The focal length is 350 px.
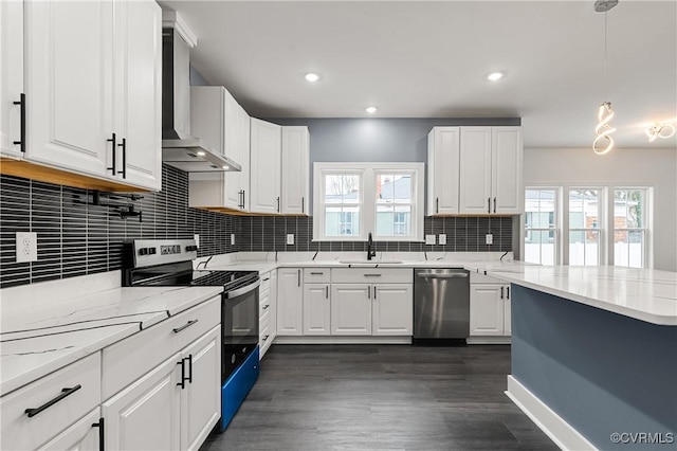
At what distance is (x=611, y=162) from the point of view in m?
5.77

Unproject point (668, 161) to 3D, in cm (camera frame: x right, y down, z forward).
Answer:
(546, -106, 575)

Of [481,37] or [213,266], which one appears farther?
[213,266]

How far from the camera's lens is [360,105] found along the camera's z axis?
12.5 ft

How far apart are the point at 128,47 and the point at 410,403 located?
2654mm

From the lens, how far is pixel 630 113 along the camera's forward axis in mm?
4109

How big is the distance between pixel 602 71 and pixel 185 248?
3786 mm

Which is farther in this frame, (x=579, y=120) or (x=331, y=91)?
(x=579, y=120)

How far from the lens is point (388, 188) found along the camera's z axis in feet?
14.1

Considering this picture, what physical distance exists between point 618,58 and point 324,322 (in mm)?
3491

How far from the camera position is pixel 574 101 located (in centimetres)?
372

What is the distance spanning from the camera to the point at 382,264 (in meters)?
3.67

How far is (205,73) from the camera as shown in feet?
10.1

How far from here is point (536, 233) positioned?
5840 mm

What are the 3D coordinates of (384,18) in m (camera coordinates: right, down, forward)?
(0.30, -1.35, 2.26)

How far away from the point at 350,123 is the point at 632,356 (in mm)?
3454

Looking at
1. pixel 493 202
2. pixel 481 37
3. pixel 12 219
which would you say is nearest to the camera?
pixel 12 219

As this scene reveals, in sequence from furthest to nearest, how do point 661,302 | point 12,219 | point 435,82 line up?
point 435,82
point 12,219
point 661,302

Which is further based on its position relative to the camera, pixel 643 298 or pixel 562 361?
pixel 562 361

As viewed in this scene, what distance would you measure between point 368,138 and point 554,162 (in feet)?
11.8

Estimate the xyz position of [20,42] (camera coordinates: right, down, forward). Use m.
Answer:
(-0.97, -0.56, 1.06)

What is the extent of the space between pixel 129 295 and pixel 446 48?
8.71 ft

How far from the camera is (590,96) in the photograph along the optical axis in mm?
3592
